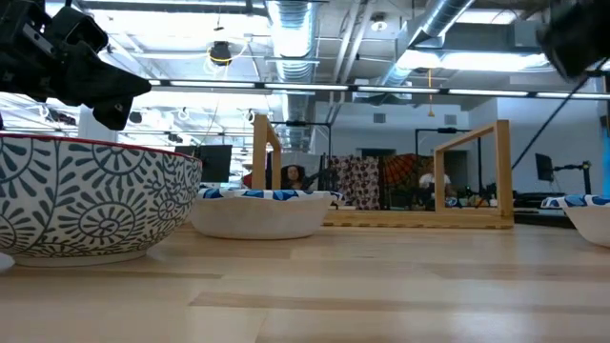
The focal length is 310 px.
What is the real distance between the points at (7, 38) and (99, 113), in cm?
15.2
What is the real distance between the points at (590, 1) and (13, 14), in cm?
49.9
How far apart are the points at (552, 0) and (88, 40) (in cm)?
50.5
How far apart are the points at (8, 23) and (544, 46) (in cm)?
48.6
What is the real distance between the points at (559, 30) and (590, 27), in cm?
1.9
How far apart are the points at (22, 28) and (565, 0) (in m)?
0.477
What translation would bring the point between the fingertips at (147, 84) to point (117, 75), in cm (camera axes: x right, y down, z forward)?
-2.9, -0.7, -1.2
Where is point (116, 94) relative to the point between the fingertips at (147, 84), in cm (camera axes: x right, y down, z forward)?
-3.6, 1.3, -0.1
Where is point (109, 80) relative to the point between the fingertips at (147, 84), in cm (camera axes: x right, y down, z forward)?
-3.6, 0.0, -1.5
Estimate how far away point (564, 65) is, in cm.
27.4
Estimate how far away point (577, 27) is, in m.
0.257
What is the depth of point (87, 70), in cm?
36.0
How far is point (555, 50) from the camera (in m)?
0.265
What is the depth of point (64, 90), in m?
0.372
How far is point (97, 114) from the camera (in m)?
0.422
